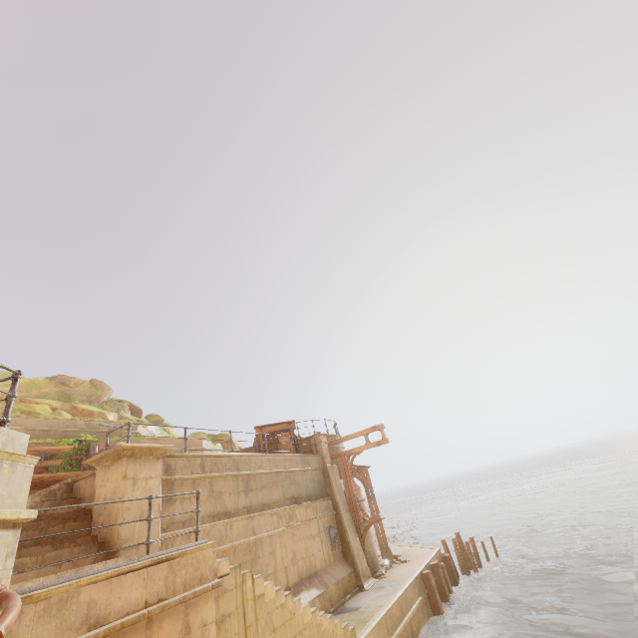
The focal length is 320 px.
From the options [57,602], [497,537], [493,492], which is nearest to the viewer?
[57,602]

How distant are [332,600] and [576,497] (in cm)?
4277

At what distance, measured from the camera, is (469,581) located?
1800 centimetres

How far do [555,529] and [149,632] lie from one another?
3403 centimetres

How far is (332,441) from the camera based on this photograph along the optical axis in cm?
1862

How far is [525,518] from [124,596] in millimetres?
42667

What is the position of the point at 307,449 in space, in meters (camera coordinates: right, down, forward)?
(-0.65, 7.37, 18.06)

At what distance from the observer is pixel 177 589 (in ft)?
19.0

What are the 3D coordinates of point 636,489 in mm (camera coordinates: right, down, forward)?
(34929, 18808, 35094)

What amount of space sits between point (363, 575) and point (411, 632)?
3.04 m

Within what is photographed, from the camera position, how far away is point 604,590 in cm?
1443

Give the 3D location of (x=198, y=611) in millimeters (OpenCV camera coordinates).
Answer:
(-2239, 5453, 5945)

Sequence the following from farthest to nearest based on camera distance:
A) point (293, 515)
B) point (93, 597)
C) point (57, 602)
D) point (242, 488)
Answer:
point (293, 515) > point (242, 488) > point (93, 597) > point (57, 602)

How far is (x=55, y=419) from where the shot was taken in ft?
51.6

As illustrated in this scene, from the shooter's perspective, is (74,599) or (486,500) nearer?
(74,599)

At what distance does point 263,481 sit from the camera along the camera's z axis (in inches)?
508

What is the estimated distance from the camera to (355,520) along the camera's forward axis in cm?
1644

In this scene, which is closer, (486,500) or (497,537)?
(497,537)

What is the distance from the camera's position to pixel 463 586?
18.0 m

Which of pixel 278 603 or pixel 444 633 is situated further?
pixel 444 633

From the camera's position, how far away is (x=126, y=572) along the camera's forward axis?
5227 millimetres

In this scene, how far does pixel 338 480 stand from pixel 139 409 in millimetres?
22380

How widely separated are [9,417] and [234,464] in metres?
8.58
